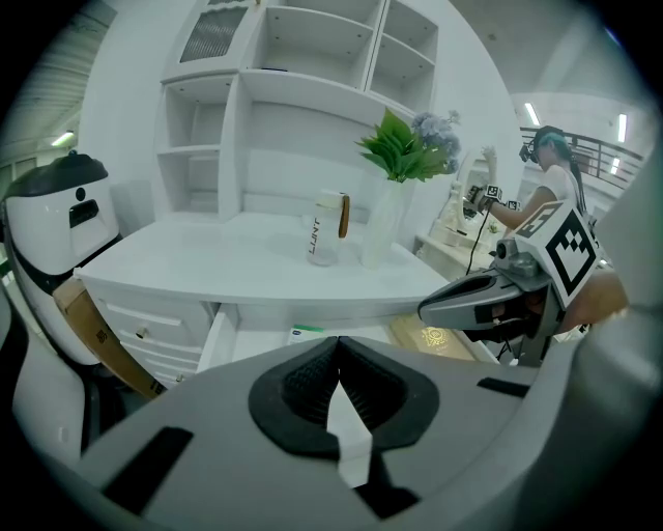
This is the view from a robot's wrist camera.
(1) Range to the packet at column 308, row 333?
Solution: Looking through the camera, the packet at column 308, row 333 is about 0.313 m away.
(2) How far does the surface at column 210, row 361 lie from the point of view of this shot?
Solution: The image puts the surface at column 210, row 361 at a depth of 0.166 m.
(3) What depth would a depth sensor at the camera report for the surface at column 337, row 157?
Solution: The surface at column 337, row 157 lies at roughly 0.672 m from the camera.
